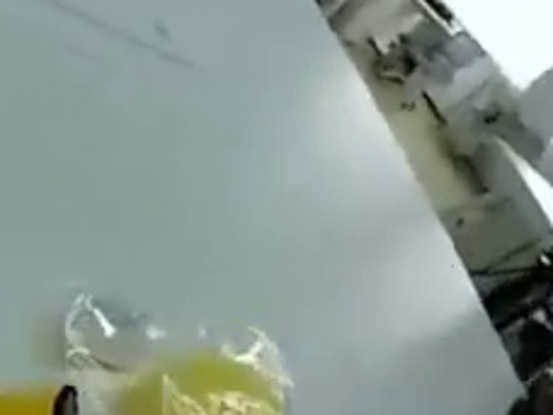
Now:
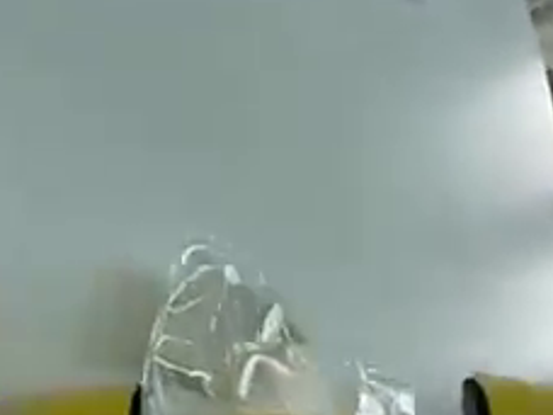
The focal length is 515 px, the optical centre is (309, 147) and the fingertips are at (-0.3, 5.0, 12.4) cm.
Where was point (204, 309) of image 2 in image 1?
[100, 326]
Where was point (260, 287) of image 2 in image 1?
[135, 306]
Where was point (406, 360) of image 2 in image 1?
[298, 332]
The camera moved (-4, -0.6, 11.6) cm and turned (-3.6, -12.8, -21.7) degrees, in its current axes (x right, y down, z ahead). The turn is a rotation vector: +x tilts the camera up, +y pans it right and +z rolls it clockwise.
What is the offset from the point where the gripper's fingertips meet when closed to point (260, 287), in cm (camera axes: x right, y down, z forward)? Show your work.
Same point in image 1: (135, 306)
Lens distortion: too large to triangulate
Estimated depth: about 17.0 cm
Right of the camera: about -1.7 cm
Down from the camera: about 4.8 cm
From the fingertips = (right, down, depth) - fingertips = (-1.7, 4.8, 17.0) - (-0.3, 5.0, 12.4) = (-1.4, -0.2, 4.6) cm
If I closed now, would that point be between the fingertips? no
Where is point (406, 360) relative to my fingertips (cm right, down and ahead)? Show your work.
Same point in image 1: (298, 332)
Lens distortion: too large to triangulate
Estimated depth: about 22.5 cm
Right of the camera: about 4.6 cm
Down from the camera: about 10.0 cm
From the fingertips = (right, down, depth) - fingertips = (4.6, 10.0, 22.5) - (-0.3, 5.0, 12.4) = (4.9, 5.0, 10.1) cm
If I closed now, would that point be between the fingertips? no
